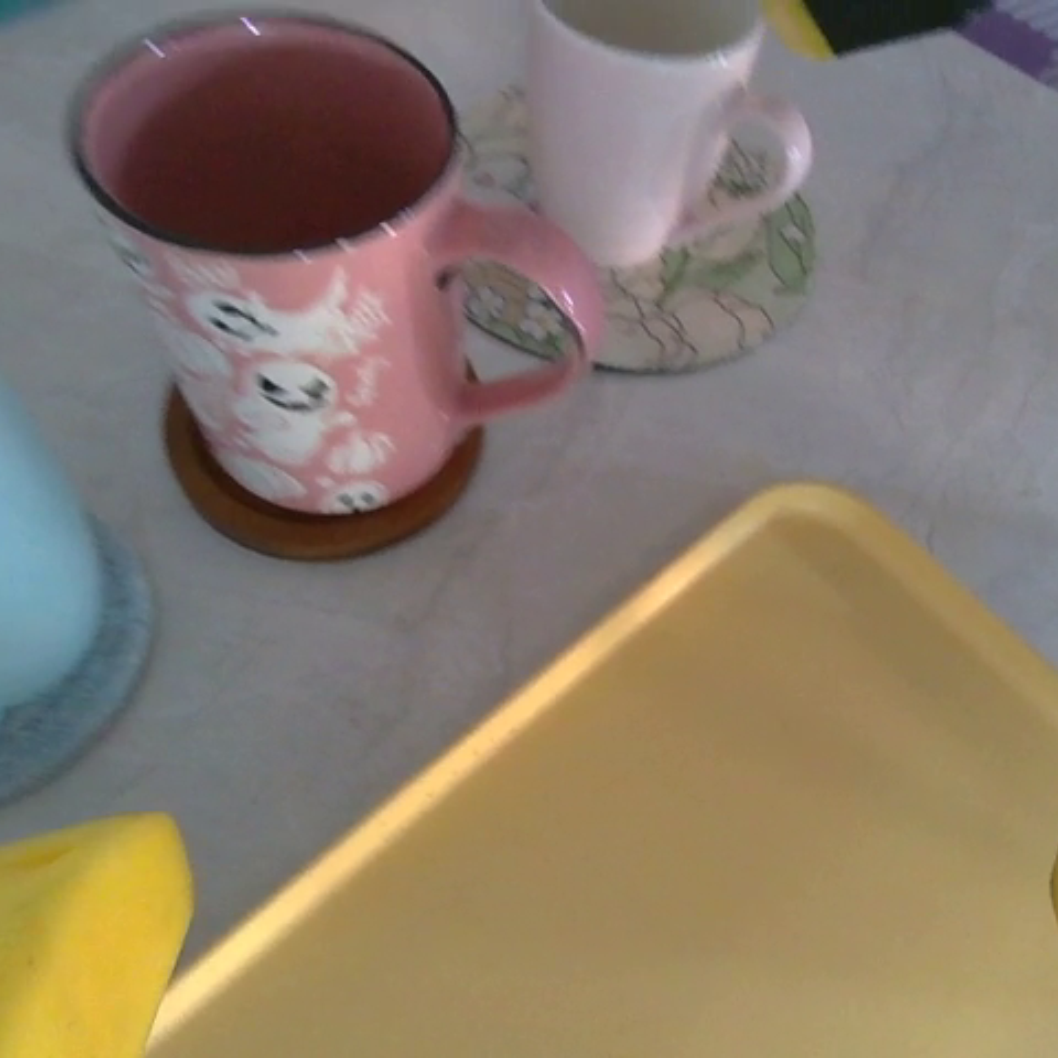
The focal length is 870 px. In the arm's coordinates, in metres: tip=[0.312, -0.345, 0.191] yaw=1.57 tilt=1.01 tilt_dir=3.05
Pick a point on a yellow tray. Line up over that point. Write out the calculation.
Yellow tray: at (761, 827)
Spot straight below the gripper: (534, 979)
Error right in the image ~ 0.067 m
Error up in the image ~ 0.041 m
Image right, in the arm's axes = (cos(yaw), sin(yaw)) = (cos(1.57), sin(1.57)) = (0.001, 1.000)
Image up, in the arm's axes = (-sin(yaw), cos(yaw)) = (-1.000, 0.001)
Move = error right * image right + error up * image up = 0.067 * (0.001, 1.000) + 0.041 * (-1.000, 0.001) = (-0.041, 0.067) m
Target = tip + move = (0.312, -0.345) + (-0.041, 0.067) = (0.271, -0.278) m
Length of the move = sqrt((-0.041)**2 + 0.067**2) = 0.079 m
Lined up before moving (within 0.02 m)? 0.079 >= 0.02, so no
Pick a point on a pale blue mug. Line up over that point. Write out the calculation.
Pale blue mug: at (12, 567)
Spot straight below the gripper: (534, 979)
Error right in the image ~ -0.126 m
Error up in the image ~ 0.077 m
Image right, in the arm's axes = (cos(yaw), sin(yaw)) = (cos(1.57), sin(1.57)) = (0.001, 1.000)
Image up, in the arm's axes = (-sin(yaw), cos(yaw)) = (-1.000, 0.001)
Move = error right * image right + error up * image up = -0.126 * (0.001, 1.000) + 0.077 * (-1.000, 0.001) = (-0.077, -0.126) m
Target = tip + move = (0.312, -0.345) + (-0.077, -0.126) = (0.235, -0.471) m
Length of the move = sqrt((-0.077)**2 + (-0.126)**2) = 0.148 m
Lined up before moving (within 0.02 m)? 0.148 >= 0.02, so no
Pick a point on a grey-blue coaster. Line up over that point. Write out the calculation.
Grey-blue coaster: at (40, 737)
Spot straight below the gripper: (534, 979)
Error right in the image ~ -0.142 m
Error up in the image ~ 0.059 m
Image right, in the arm's axes = (cos(yaw), sin(yaw)) = (cos(1.57), sin(1.57)) = (0.001, 1.000)
Image up, in the arm's axes = (-sin(yaw), cos(yaw)) = (-1.000, 0.001)
Move = error right * image right + error up * image up = -0.142 * (0.001, 1.000) + 0.059 * (-1.000, 0.001) = (-0.059, -0.142) m
Target = tip + move = (0.312, -0.345) + (-0.059, -0.142) = (0.253, -0.487) m
Length of the move = sqrt((-0.059)**2 + (-0.142)**2) = 0.154 m
Lined up before moving (within 0.02 m)? 0.154 >= 0.02, so no
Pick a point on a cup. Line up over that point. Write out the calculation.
Cup: at (270, 159)
Spot straight below the gripper: (534, 979)
Error right in the image ~ -0.085 m
Error up in the image ~ 0.190 m
Image right, in the arm's axes = (cos(yaw), sin(yaw)) = (cos(1.57), sin(1.57)) = (0.001, 1.000)
Image up, in the arm's axes = (-sin(yaw), cos(yaw)) = (-1.000, 0.001)
Move = error right * image right + error up * image up = -0.085 * (0.001, 1.000) + 0.190 * (-1.000, 0.001) = (-0.190, -0.085) m
Target = tip + move = (0.312, -0.345) + (-0.190, -0.085) = (0.122, -0.430) m
Length of the move = sqrt((-0.190)**2 + (-0.085)**2) = 0.208 m
Lined up before moving (within 0.02 m)? 0.208 >= 0.02, so no
